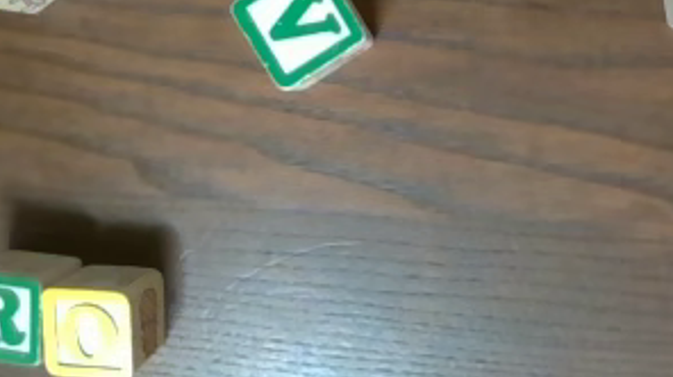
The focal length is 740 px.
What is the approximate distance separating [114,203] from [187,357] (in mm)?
61

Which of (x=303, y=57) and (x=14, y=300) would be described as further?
(x=14, y=300)

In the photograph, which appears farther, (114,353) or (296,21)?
(114,353)

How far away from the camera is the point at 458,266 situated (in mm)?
245

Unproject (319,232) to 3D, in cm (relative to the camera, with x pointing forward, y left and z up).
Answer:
(25.0, 0.6, -1.5)

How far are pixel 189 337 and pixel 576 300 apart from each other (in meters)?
0.133

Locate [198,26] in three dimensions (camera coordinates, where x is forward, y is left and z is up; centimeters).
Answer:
(24.6, 4.6, 5.4)

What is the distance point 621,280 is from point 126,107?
17.5 cm

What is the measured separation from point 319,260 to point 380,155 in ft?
0.136

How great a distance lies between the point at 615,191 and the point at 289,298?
11.2 centimetres

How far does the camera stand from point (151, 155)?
0.255 m

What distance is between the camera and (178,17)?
0.247m

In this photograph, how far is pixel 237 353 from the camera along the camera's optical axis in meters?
0.261

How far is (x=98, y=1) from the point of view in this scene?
0.819ft

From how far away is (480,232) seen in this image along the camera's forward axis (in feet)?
0.797

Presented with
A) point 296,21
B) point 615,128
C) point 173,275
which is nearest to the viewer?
point 296,21

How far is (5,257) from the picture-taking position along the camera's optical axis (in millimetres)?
256

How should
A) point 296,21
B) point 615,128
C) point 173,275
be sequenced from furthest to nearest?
point 173,275 > point 615,128 > point 296,21

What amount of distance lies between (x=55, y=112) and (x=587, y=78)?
0.587 feet

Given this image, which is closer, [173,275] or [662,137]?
[662,137]

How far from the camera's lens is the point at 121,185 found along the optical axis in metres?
0.258

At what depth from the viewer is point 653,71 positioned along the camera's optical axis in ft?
0.750

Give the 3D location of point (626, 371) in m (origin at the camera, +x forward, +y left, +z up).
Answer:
(0.242, -0.095, -0.060)
